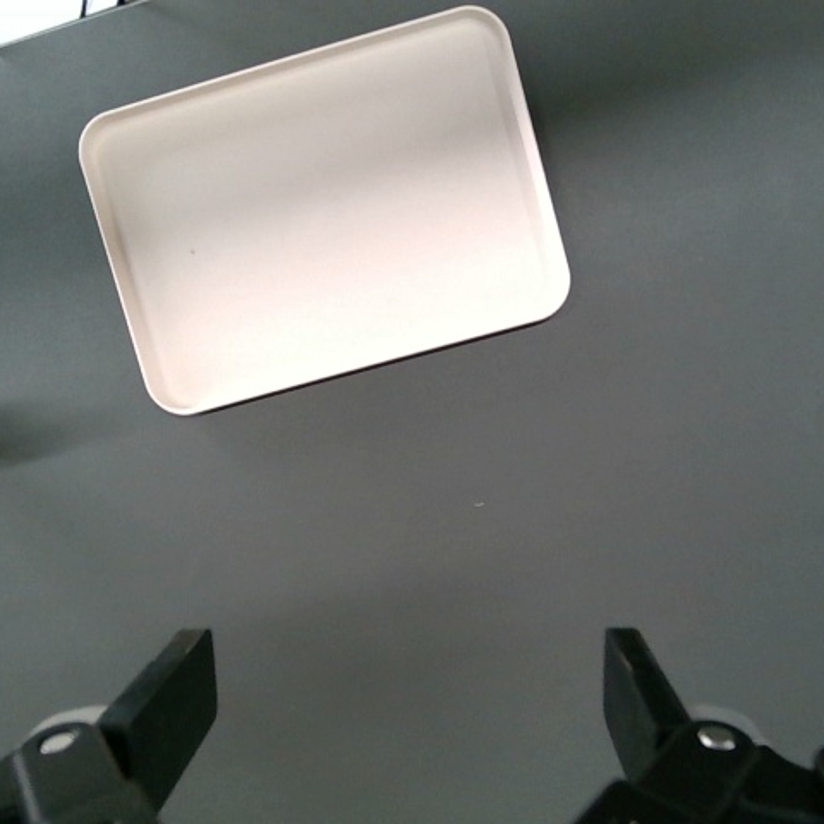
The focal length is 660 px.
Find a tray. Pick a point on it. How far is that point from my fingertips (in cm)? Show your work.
Where the fingertips would meet: pixel (402, 640), depth ≈ 15.5 cm
Tray: pixel (323, 213), depth ≈ 56.9 cm
Ahead = object depth - fingertip depth = 56.9 - 15.5 = 41.4 cm
Right of the fingertips ≈ -9.4 cm
Down from the fingertips ≈ -22.5 cm
Straight-line distance = sqrt(ahead^2 + right^2 + down^2) = sqrt(41.4^2 + (-9.4)^2 + (-22.5)^2) = 48.0 cm
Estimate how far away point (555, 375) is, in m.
0.575
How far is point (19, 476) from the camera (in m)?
0.593
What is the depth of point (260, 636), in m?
0.598
